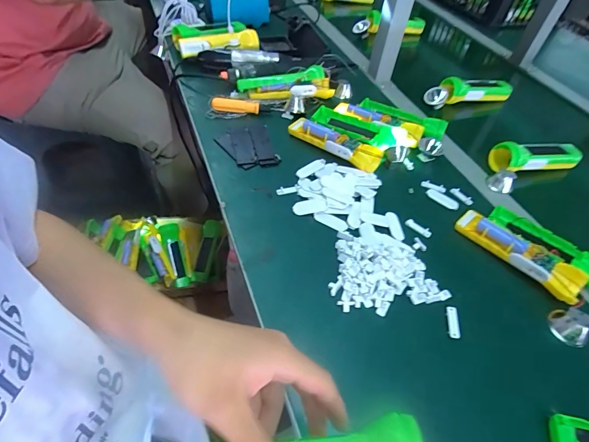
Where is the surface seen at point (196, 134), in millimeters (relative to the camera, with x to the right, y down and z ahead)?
(-164, -145, 583)

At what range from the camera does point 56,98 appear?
886mm

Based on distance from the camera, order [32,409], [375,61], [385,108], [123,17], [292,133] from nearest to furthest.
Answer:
[32,409]
[292,133]
[385,108]
[375,61]
[123,17]

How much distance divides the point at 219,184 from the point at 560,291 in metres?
0.471

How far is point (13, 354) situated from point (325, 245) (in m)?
0.326

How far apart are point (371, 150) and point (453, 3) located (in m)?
1.137

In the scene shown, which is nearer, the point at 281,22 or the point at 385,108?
the point at 385,108

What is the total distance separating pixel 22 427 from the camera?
20.9cm

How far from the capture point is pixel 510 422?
13.39 inches

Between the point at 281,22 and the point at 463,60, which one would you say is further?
the point at 463,60

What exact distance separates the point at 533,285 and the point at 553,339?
2.65 inches

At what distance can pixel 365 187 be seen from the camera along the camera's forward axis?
52.2 centimetres

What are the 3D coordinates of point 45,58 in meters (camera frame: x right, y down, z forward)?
(-0.618, -0.404, 0.872)

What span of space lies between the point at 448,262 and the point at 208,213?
0.755m

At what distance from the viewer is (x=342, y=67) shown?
720 millimetres

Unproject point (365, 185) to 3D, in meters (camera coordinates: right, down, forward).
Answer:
(0.110, -0.055, 0.524)

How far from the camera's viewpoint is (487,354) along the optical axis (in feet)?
1.259

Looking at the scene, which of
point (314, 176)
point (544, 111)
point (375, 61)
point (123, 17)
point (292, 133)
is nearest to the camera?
point (314, 176)

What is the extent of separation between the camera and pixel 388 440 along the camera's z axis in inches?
8.85

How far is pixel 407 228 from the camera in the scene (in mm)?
487

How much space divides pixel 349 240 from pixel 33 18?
0.952 meters

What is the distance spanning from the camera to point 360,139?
579 mm
